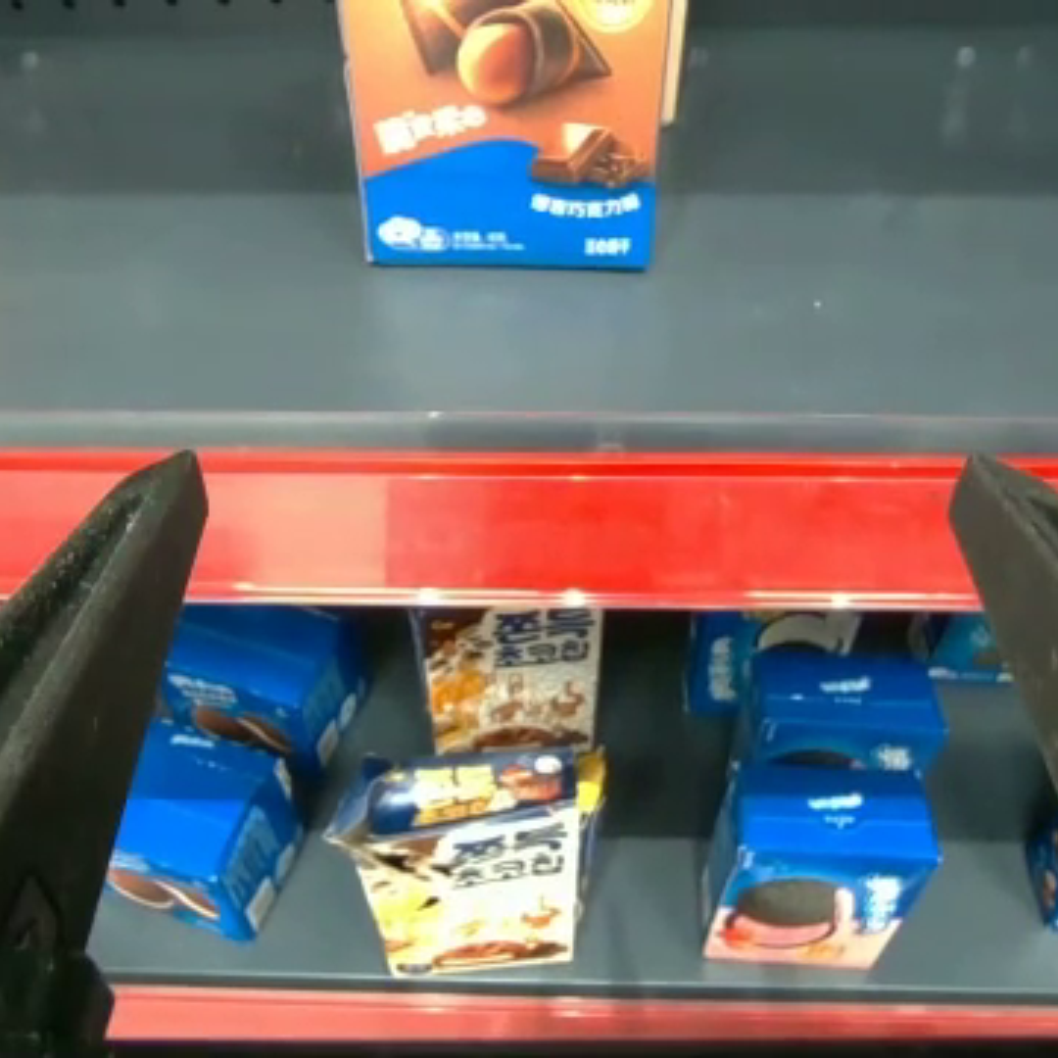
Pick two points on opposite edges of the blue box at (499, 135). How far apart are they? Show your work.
Physical size ≈ 8.1 cm
Edges: (354, 135), (659, 135)
Size in the image = 659 - 354 = 305 px
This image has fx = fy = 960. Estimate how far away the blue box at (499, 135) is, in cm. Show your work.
Distance from the camera = focal length · physical size / size in the image = 960 · 8.1 / 305 = 25.5 cm
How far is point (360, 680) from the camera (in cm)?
62.5
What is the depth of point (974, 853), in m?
0.57
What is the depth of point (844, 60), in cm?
39.1
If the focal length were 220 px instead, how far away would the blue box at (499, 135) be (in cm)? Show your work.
Distance from the camera = focal length · physical size / size in the image = 220 · 8.1 / 305 = 5.8 cm
